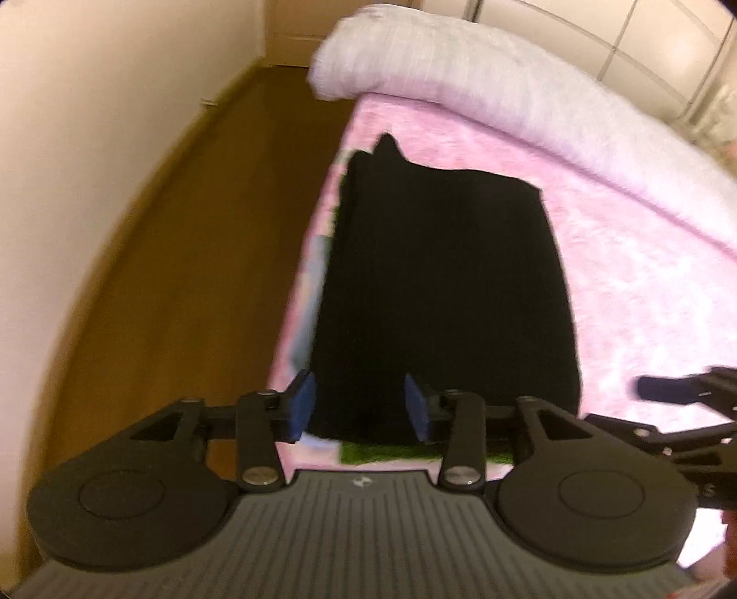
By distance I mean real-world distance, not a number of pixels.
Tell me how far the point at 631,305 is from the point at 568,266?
6.77 inches

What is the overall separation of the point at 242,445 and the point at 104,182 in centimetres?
119.8

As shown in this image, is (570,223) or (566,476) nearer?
(566,476)

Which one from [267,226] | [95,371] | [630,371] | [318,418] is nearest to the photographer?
[318,418]

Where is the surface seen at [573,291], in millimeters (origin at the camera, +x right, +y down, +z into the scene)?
(356, -5, 501)

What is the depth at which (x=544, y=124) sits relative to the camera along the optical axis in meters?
0.62

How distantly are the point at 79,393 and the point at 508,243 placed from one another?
1196mm

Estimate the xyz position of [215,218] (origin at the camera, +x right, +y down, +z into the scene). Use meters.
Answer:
(-0.553, -0.286, 1.193)

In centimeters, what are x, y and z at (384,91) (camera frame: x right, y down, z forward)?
(5.1, -45.1, 66.9)

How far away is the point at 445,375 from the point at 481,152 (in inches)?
22.85

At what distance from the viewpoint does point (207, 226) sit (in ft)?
3.84

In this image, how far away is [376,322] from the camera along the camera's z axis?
209mm

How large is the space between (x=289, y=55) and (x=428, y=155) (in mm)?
1790

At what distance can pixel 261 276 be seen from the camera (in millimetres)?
1110

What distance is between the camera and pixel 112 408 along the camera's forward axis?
2.614 feet

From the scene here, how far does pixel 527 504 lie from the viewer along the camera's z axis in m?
0.05

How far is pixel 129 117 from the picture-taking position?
0.85 metres

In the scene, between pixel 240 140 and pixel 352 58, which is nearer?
pixel 352 58

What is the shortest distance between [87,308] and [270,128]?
115.0cm

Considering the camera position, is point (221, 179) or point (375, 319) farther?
point (221, 179)

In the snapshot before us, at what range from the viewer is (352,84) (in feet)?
2.17

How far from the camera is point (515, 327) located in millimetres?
241

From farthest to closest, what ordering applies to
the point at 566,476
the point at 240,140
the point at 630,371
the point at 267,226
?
the point at 240,140 → the point at 267,226 → the point at 630,371 → the point at 566,476
